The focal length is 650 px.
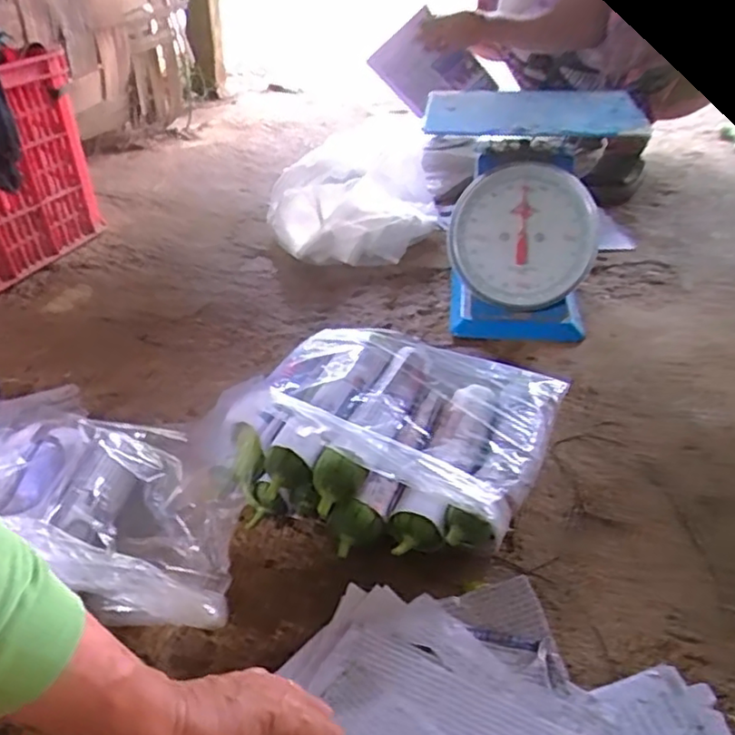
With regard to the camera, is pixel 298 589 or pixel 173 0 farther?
pixel 173 0

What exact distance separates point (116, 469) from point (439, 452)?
1.098 feet

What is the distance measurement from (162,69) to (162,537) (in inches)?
65.30

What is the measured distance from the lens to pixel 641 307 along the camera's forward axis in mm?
1008

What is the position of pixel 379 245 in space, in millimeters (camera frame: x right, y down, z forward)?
(21, -214, 1141)

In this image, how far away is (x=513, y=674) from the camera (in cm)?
53.8

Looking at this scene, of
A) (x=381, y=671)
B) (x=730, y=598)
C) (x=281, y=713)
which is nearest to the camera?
(x=281, y=713)

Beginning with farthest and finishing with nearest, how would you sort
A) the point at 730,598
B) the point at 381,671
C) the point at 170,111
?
the point at 170,111, the point at 730,598, the point at 381,671

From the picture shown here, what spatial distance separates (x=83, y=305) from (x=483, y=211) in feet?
2.260

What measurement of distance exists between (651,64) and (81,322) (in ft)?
3.671

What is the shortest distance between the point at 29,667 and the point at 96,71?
169.3 centimetres

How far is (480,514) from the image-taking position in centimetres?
60.3

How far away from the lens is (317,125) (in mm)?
2005

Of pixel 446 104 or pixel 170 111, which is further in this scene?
pixel 170 111

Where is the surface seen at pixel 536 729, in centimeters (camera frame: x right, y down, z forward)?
(13.0, 27.8, 50.1)

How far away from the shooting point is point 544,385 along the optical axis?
0.764 m

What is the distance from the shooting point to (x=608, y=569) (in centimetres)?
62.0

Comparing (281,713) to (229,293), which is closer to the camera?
(281,713)

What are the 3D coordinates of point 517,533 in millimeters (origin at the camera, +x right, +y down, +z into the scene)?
(150, 165, 650)

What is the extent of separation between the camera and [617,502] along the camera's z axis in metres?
0.680

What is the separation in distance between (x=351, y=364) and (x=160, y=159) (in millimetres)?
1392

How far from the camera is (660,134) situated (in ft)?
5.462

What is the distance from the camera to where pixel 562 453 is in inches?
29.69
